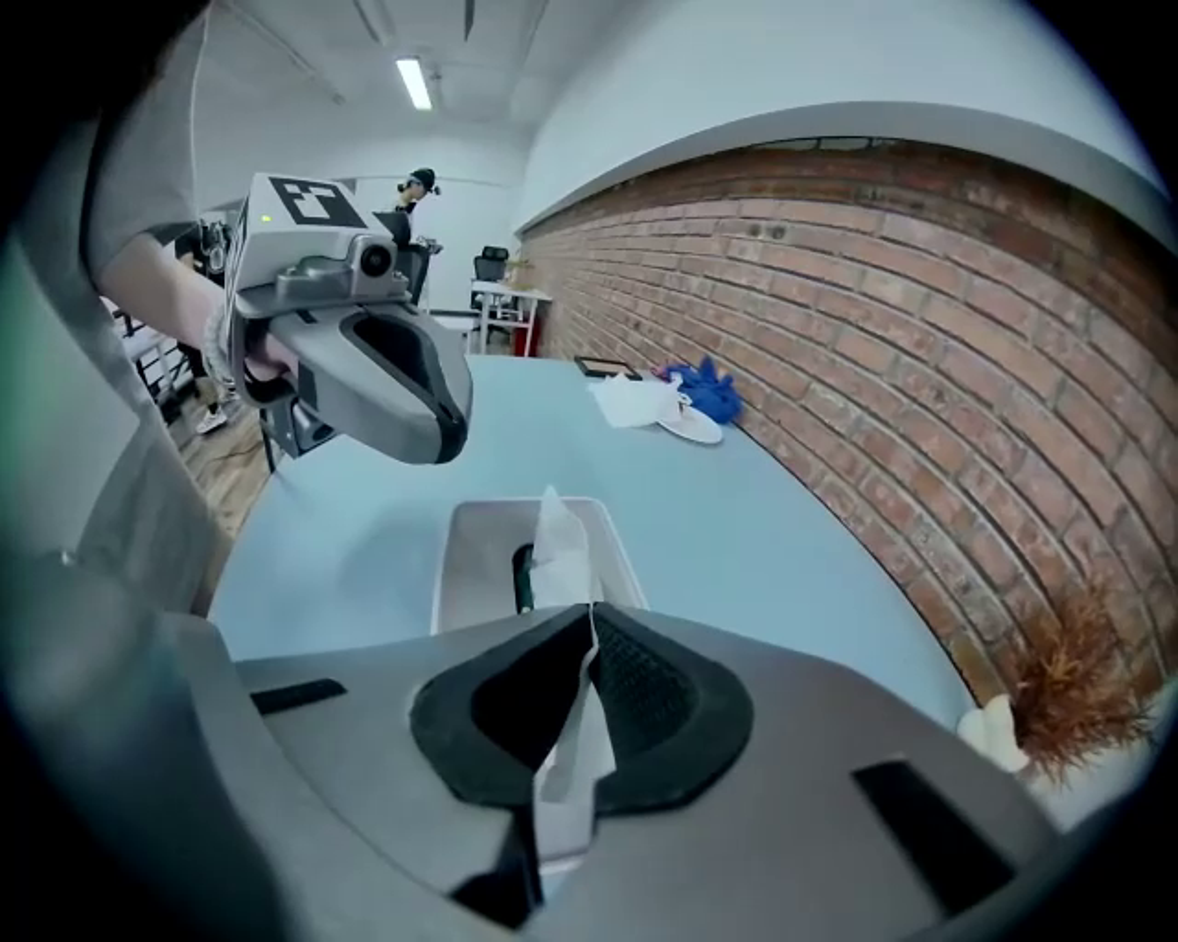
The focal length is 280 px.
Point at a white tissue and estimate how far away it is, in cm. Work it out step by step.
Pixel: (632, 403)
Edges: (597, 401), (678, 401)
Apparent size = 678 − 597 = 81 px
True size ≈ 15.6 cm
Depth = focal length × true size ÷ apparent size = 280 × 15.6 ÷ 81 = 53.9 cm
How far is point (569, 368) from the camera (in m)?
0.66
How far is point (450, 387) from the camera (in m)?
0.12
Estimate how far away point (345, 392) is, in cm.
8.7
